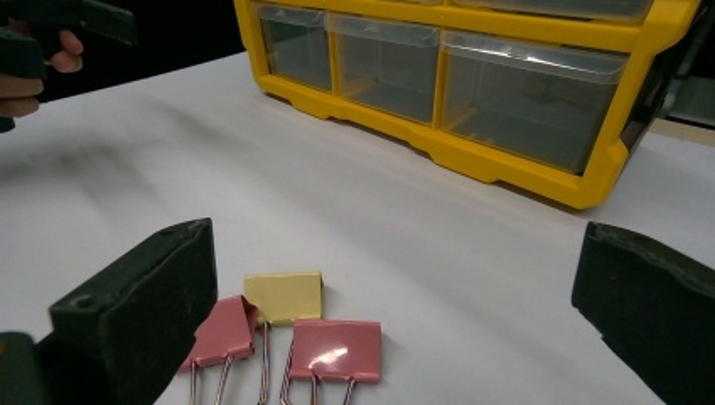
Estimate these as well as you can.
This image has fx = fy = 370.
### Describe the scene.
Two dark gripper jaws reach over a white table where two pink binder clips and a yellow one lie close together. Behind them stands a yellow-framed organizer with clear drawers. Part of a hand holding a dark object shows at the upper left.

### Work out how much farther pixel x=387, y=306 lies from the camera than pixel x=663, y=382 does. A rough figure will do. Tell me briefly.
How much farther pixel x=387, y=306 is than pixel x=663, y=382 from the camera: 14 cm.

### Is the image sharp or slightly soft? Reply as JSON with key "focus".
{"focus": "slightly soft"}

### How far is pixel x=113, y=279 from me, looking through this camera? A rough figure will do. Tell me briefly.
The z-distance from the camera to pixel x=113, y=279 is 6 cm.

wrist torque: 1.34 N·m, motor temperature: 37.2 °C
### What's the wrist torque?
1.34 N·m

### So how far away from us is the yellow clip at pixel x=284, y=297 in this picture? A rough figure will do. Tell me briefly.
The yellow clip at pixel x=284, y=297 has a depth from the camera of 19 cm.

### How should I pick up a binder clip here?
Close the jaws gently on the sides of one clip's coloured body, taking care not to catch the wire handles of its neighbours.

